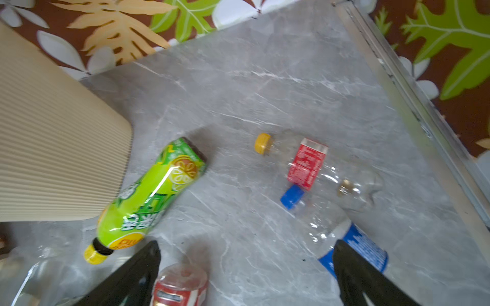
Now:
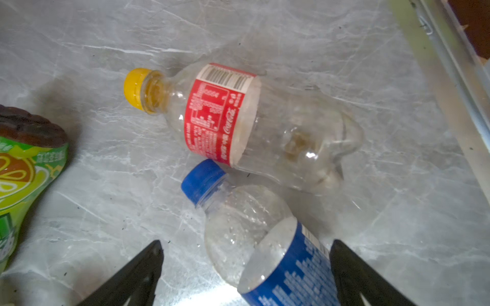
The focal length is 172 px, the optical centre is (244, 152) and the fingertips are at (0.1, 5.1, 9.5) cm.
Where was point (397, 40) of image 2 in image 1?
[406, 139]
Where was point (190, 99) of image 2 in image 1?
[298, 152]
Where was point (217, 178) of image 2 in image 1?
[301, 195]
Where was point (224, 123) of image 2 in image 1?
[314, 166]
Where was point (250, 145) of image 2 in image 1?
[321, 179]
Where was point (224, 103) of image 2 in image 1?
[315, 157]
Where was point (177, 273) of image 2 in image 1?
[258, 257]
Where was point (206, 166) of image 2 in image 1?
[296, 187]
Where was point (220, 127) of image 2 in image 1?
[312, 167]
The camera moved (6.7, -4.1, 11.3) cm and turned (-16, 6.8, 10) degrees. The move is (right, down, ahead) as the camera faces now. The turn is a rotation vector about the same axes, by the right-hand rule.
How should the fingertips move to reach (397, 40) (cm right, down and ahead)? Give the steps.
In image 1: (406, 139)
Lens distortion: small, but non-square pixels can throw off triangulation
Depth by eye ~ 14.4 cm
Right of the camera ~ 12.9 cm
Down from the camera ~ -8.7 cm
Offset = (right, down, depth) - fingertips = (12.9, -8.7, 14.4) - (0.1, 5.1, 9.5) = (12.8, -13.8, 4.9) cm
Between the fingers? no
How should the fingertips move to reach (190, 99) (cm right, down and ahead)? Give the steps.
In image 1: (298, 152)
Lens distortion: small
With the camera's turn undone = (298, 152) rotated by (16, -6.8, -10) degrees = (273, 96)
Shift in x = 273 - 190 = 83 px
Pixels from centre = 273 - 244 = 29 px
Depth = (focal length * move right - pixels from centre * move ahead) / shift = (172 * 6.7 - 29 * 11.3) / 83 = (1152.4 - 327.7) / 83 = 824.7 / 83 = 9.9 cm
Right of the camera ~ -3.1 cm
Down from the camera ~ -2.8 cm
Offset = (right, down, depth) - fingertips = (-3.1, -2.8, 9.9) - (0.1, 5.1, 9.5) = (-3.2, -7.9, 0.4) cm
Between the fingers? no
